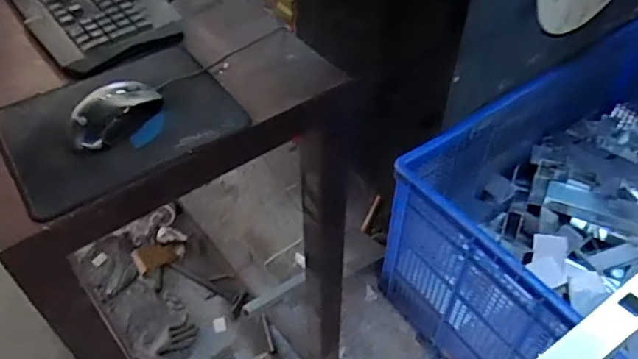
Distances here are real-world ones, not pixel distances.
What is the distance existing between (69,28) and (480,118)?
3.155 feet

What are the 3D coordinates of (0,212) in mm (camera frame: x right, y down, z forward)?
(-314, 32, 540)

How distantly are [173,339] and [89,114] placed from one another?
3.624 feet

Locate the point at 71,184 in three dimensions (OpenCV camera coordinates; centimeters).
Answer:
(-25.8, 0.5, 57.1)

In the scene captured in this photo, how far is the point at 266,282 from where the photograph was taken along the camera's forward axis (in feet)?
5.309

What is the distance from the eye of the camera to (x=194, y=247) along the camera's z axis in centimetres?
184.0

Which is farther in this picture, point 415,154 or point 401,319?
point 401,319

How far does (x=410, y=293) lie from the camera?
5.033 feet

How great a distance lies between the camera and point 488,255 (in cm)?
115.6

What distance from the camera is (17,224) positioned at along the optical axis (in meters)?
0.528

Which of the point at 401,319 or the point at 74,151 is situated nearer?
the point at 74,151

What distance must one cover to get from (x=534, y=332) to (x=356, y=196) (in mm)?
805

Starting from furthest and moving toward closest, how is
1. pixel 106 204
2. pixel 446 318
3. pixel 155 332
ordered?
pixel 155 332
pixel 446 318
pixel 106 204

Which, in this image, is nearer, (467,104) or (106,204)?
(106,204)

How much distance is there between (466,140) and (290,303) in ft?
2.134

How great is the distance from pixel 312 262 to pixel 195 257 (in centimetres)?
94.2

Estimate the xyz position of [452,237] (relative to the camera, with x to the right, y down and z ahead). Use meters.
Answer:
(0.311, 0.136, 1.276)

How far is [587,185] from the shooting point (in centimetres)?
171.2

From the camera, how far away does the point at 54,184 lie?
0.569m

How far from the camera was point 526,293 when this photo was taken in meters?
1.106

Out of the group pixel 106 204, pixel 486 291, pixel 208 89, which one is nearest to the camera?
pixel 106 204

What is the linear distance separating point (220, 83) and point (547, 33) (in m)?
1.101

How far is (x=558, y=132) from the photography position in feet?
6.230
